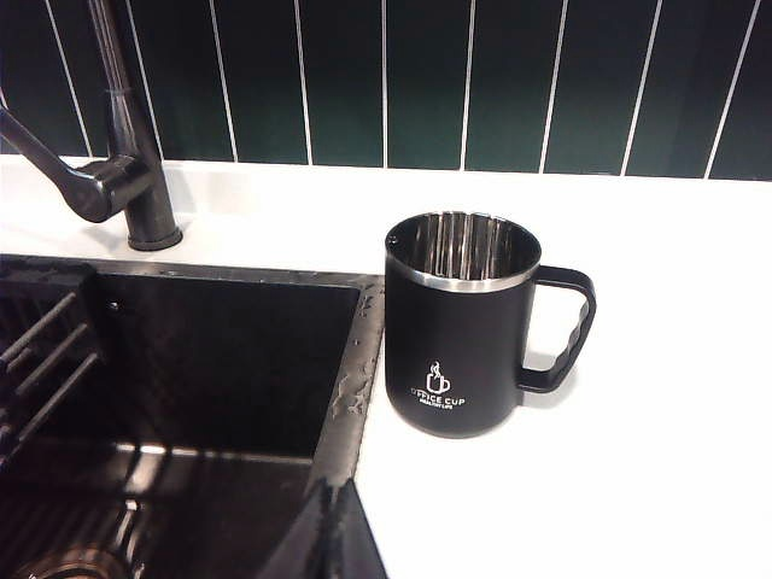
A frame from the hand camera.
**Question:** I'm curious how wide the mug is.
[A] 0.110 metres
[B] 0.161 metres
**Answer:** A

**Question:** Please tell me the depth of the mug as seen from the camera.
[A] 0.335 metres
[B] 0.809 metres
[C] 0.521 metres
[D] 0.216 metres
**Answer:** A

